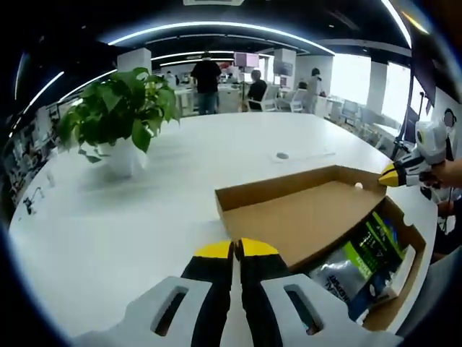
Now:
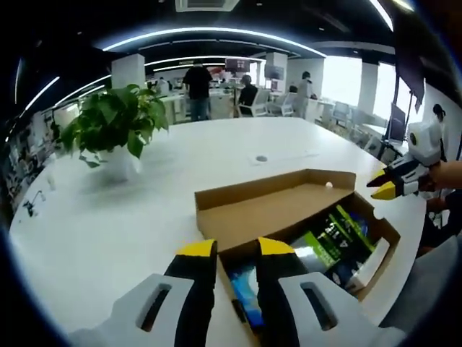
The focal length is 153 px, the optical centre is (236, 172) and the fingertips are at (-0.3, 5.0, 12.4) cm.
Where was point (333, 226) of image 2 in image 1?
[369, 235]
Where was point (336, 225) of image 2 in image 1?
[372, 234]
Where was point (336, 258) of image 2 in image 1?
[372, 269]
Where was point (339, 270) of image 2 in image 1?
[375, 281]
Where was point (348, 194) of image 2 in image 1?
[381, 199]
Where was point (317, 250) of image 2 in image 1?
[355, 262]
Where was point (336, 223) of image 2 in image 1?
[372, 231]
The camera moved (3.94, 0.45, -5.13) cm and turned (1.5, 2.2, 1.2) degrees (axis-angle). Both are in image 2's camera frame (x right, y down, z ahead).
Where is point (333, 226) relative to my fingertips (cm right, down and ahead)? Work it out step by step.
Match in image 1: (369, 235)
Lens distortion: too large to triangulate
Depth: about 21.1 cm
Right of the camera: about 16.4 cm
Down from the camera: about 9.3 cm
From the fingertips = (right, down, depth) - fingertips = (16.4, 9.3, 21.1) - (-0.3, 5.0, 12.4) = (16.7, 4.3, 8.7) cm
Between the fingers? no
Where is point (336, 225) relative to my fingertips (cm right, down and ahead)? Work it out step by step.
Match in image 1: (372, 234)
Lens distortion: too large to triangulate
Depth: about 21.0 cm
Right of the camera: about 17.2 cm
Down from the camera: about 9.2 cm
From the fingertips = (right, down, depth) - fingertips = (17.2, 9.2, 21.0) - (-0.3, 5.0, 12.4) = (17.5, 4.2, 8.6) cm
Between the fingers? no
